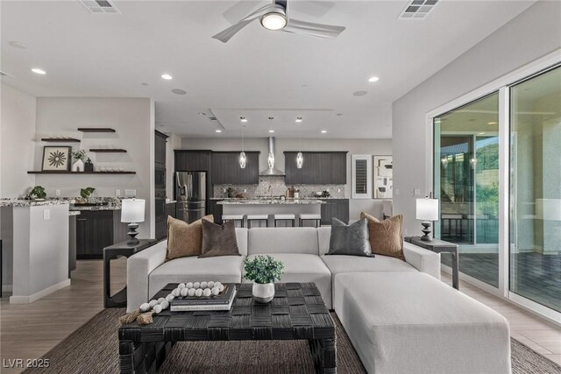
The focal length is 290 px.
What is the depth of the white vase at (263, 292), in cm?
188.9
